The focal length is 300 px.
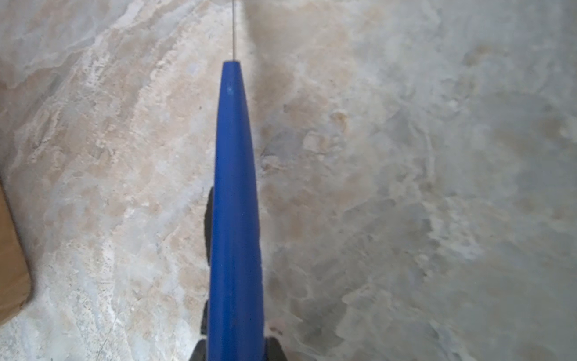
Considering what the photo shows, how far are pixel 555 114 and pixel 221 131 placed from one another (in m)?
0.096

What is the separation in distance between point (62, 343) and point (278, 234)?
12.0cm

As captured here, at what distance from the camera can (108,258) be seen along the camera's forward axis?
0.124m

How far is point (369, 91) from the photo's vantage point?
0.364 feet

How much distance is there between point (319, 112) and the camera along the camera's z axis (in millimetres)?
113

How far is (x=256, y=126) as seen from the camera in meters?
0.117

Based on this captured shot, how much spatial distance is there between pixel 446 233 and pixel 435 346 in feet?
0.107

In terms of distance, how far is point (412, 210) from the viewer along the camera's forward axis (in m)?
0.105

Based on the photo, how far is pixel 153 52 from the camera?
0.425ft

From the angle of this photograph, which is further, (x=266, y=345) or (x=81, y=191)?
(x=81, y=191)

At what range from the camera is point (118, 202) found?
126 mm

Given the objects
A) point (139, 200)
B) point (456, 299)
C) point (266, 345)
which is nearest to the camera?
point (266, 345)

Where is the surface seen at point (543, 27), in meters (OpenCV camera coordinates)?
(0.072, -0.042, 0.105)

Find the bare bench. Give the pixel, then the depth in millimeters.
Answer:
[418,131], 107 millimeters

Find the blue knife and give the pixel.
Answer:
(233, 223)

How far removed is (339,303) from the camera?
10.6cm

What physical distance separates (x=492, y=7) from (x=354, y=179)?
0.064 meters

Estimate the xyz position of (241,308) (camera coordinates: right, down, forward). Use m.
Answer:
(-0.012, 0.029, 0.070)

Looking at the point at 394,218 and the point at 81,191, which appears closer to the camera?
the point at 394,218
